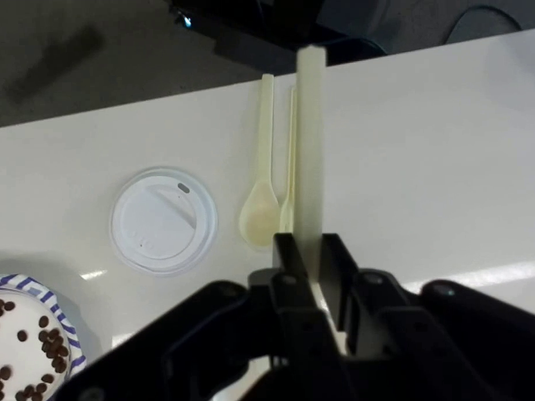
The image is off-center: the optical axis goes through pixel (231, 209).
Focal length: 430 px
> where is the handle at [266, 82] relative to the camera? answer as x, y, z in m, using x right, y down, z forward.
(0.029, -0.109, 0.361)
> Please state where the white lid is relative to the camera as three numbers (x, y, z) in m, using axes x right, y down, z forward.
(-0.056, 0.006, 0.348)
